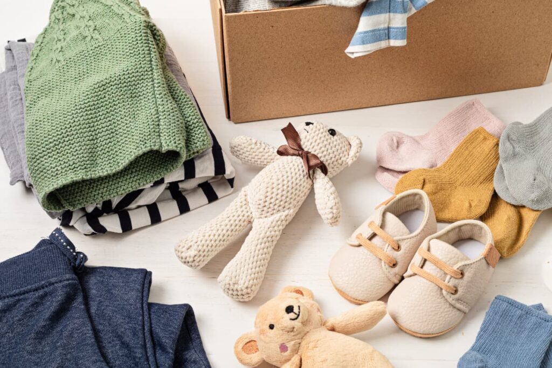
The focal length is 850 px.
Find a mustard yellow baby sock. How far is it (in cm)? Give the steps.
Pixel: (460, 179)
Edges: (431, 202), (497, 146)
Apparent span = sqrt((497 - 431)^2 + (202 - 146)^2) = 87 px
Real span ≈ 7.8 cm
Depth = focal length * real span / apparent span = 850 * 7.8 / 87 = 76.2 cm
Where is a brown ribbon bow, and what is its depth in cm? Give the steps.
Pixel: (299, 151)
Edges: (281, 130), (324, 174)
Apparent span = sqrt((324 - 281)^2 + (174 - 130)^2) = 62 px
Real span ≈ 5.4 cm
Depth = focal length * real span / apparent span = 850 * 5.4 / 62 = 74.0 cm
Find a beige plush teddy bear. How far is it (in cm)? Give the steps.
Pixel: (271, 201)
Edges: (200, 268), (336, 130)
Apparent span = sqrt((336 - 200)^2 + (268 - 130)^2) = 194 px
Real span ≈ 16.5 cm
Depth = focal length * real span / apparent span = 850 * 16.5 / 194 = 72.3 cm
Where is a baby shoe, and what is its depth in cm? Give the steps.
Pixel: (442, 280)
Edges: (404, 330), (485, 226)
Apparent span = sqrt((485 - 404)^2 + (330 - 226)^2) = 132 px
Real span ≈ 10.6 cm
Depth = focal length * real span / apparent span = 850 * 10.6 / 132 = 68.3 cm
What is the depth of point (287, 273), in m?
0.722
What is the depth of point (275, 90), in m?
0.806
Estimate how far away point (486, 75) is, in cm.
83.7
